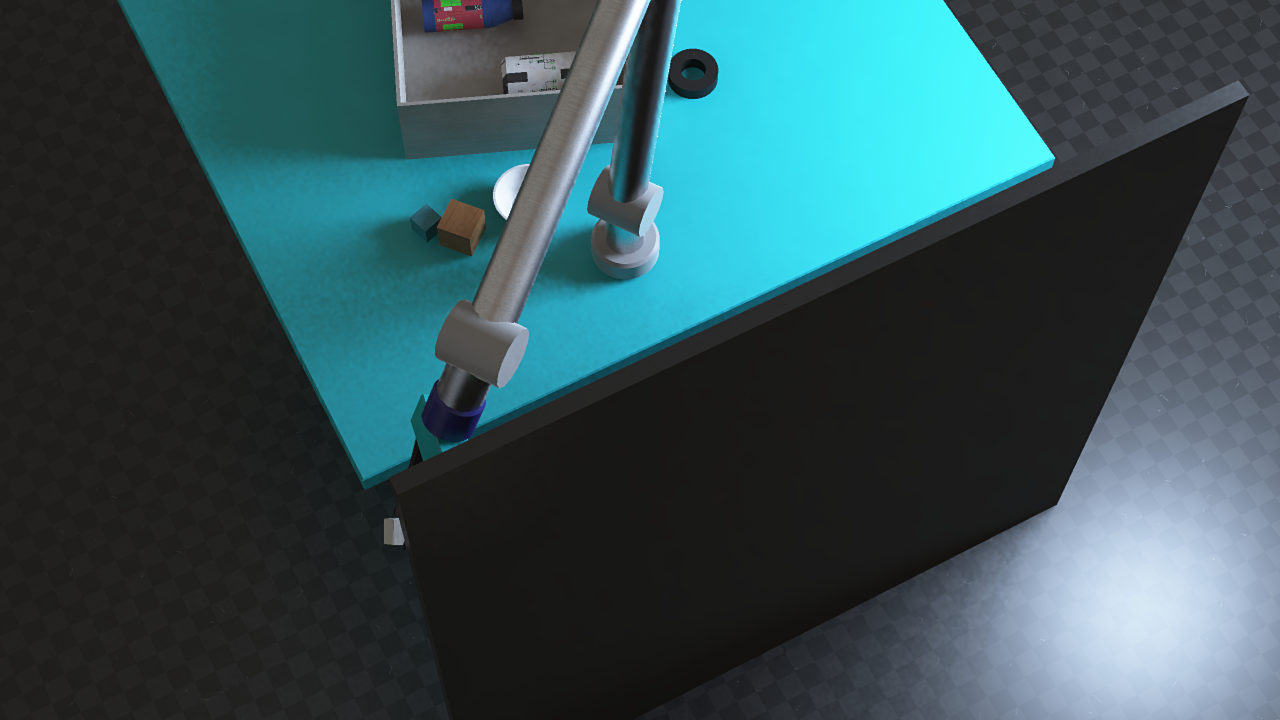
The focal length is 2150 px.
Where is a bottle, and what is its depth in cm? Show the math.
Position in the image: (468, 14)
Edge pixels: (423, 16), (523, 16)
Size in the image = 523 - 423 = 100 px
Actual size: about 12.6 cm
Distance = focal length * actual size / size in the image = 2150 * 12.6 / 100 = 270.9 cm
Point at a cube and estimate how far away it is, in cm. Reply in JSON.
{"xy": [461, 227], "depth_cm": 255.7}
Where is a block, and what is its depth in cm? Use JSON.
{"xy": [425, 222], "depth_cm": 257.8}
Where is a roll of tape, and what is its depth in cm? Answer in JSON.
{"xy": [694, 61], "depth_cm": 269.9}
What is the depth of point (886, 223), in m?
2.612
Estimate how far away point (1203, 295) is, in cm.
333.7
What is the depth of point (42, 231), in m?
3.375
